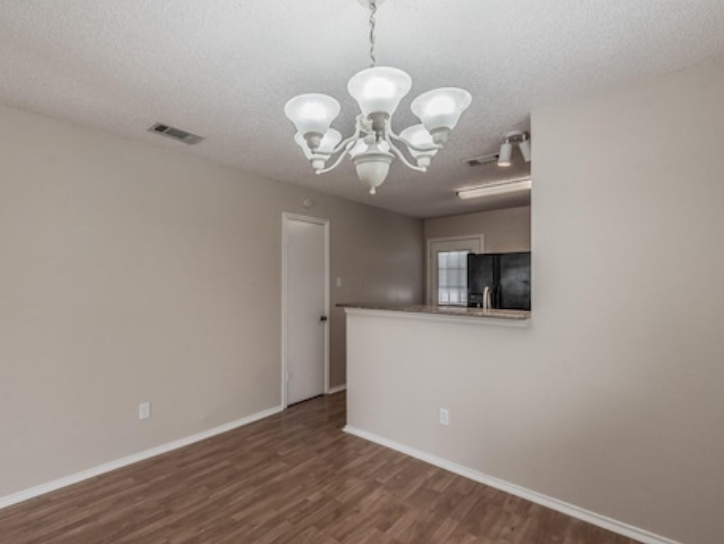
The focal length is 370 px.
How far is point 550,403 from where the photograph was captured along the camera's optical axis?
235 cm

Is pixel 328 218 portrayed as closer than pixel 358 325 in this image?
No

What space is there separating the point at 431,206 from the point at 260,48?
3936mm

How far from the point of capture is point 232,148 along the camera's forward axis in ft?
9.56

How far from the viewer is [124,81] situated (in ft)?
6.23

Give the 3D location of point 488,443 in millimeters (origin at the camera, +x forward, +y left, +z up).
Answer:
(2566, -832, -1171)

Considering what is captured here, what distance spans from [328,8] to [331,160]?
178 centimetres

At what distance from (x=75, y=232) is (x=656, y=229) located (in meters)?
3.47

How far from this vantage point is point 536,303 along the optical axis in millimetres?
2428

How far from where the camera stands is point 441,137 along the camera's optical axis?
1.45m

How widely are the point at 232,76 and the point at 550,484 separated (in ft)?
9.76

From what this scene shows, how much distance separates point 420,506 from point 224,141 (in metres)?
2.87

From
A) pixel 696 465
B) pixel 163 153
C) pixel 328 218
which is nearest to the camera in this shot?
pixel 696 465

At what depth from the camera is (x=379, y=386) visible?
3.15m

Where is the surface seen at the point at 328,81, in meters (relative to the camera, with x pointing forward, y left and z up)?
(2.00, 0.20, 1.01)

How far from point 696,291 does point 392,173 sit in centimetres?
242

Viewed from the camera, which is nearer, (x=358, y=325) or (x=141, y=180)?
(x=141, y=180)

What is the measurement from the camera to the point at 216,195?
10.6 ft

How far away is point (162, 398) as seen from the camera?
2746mm

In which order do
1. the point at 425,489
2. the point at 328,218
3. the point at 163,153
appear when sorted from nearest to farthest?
the point at 425,489
the point at 163,153
the point at 328,218

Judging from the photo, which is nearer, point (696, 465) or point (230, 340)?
point (696, 465)

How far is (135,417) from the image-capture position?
101 inches

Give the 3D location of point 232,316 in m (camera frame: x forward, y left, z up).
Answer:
(3.32, 1.25, -0.42)
